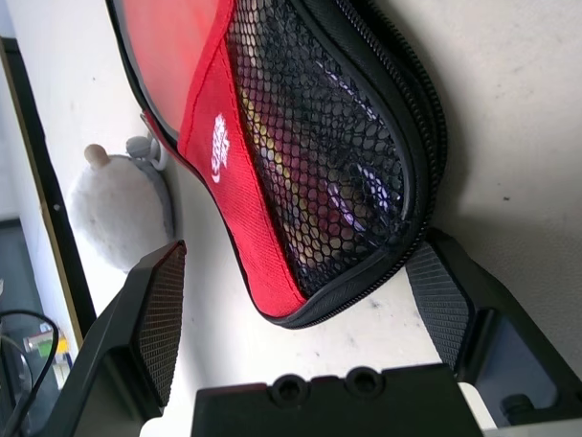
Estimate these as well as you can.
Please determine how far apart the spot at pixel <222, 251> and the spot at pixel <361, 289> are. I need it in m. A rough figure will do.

0.14m

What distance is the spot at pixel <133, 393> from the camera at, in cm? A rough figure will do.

9cm

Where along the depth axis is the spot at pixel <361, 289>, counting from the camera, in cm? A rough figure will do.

13cm

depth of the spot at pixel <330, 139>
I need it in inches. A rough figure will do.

5in

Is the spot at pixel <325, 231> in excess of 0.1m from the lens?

yes

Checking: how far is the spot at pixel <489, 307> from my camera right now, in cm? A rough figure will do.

8cm

